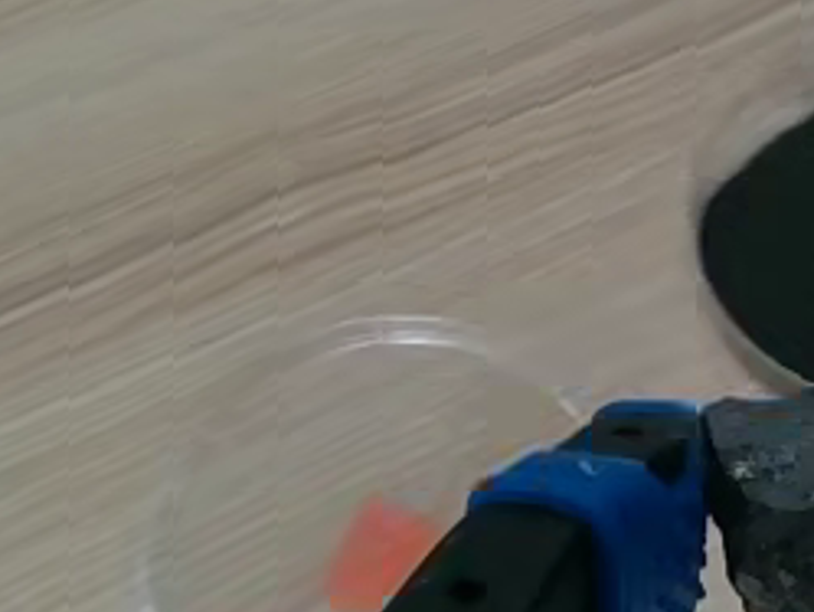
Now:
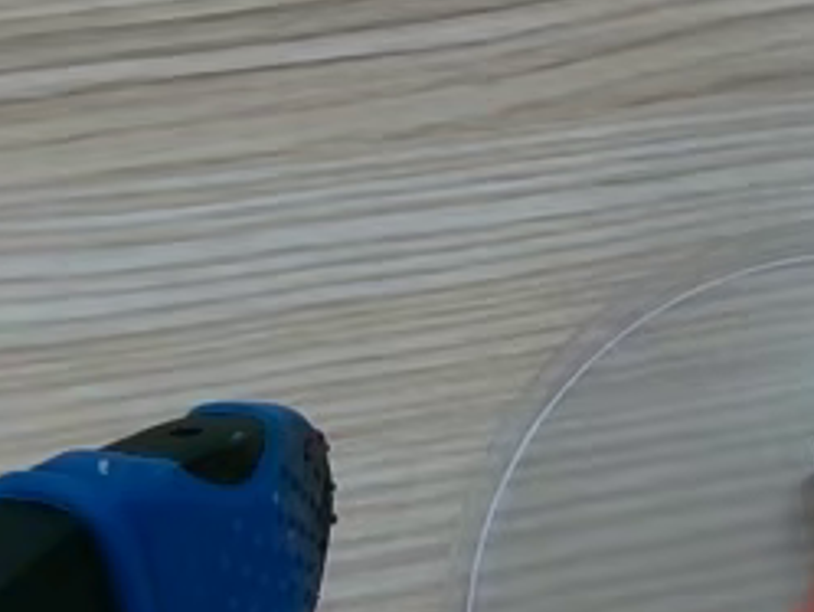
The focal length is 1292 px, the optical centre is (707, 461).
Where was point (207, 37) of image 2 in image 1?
out of view
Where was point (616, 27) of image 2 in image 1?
[181, 260]
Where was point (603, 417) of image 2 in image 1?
[210, 475]
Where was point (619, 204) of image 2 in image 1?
[200, 357]
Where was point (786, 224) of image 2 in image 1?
[301, 341]
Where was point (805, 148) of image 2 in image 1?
[306, 297]
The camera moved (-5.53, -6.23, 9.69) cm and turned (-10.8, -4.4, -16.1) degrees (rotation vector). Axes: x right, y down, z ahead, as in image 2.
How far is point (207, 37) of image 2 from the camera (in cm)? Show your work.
In image 1: out of view, so can't triangulate
Depth by eye ≈ 16.3 cm
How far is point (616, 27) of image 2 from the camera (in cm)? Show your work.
In image 1: (181, 260)
Lens distortion: small
With the camera's turn undone = (181, 260) rotated by (10.8, 4.4, 16.1) degrees = (378, -120)
Disparity in x = 378 − 616 = -238 px
Pixels from centre = 378 − 707 = -329 px
Depth = (focal length × move right − pixels from centre × move ahead) / disparity = (1292 × (-5.53) − (-329) × 9.69) / (-238) = (-7144.76 − (-3188.01)) / (-238) = -3956.75 / (-238) = 16.6 cm
